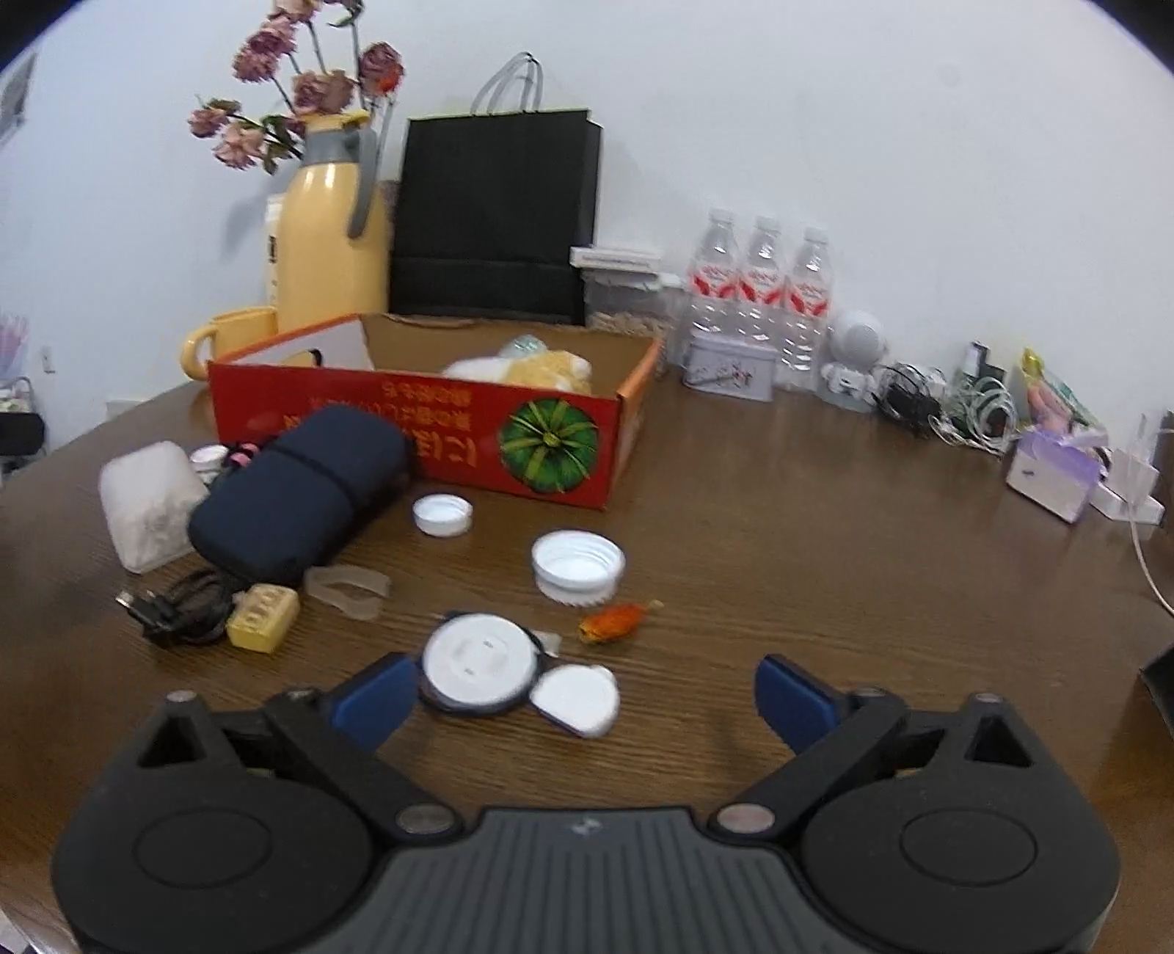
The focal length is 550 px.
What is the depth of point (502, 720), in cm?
18.5
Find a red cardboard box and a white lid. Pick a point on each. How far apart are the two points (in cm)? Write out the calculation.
Red cardboard box: at (532, 442), depth ≈ 31.2 cm
White lid: at (577, 697), depth ≈ 18.2 cm
Gap in the image plane ≈ 11.2 cm
Depth gap = 31.2 − 18.2 = 13.0 cm
Distance = √(gap in the image plane² + depth gap²) = √(11.2² + 13.0²) = 17.2 cm
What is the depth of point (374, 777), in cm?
6.4
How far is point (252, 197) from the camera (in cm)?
69.9
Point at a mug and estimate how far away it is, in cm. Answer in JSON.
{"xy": [234, 329], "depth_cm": 51.6}
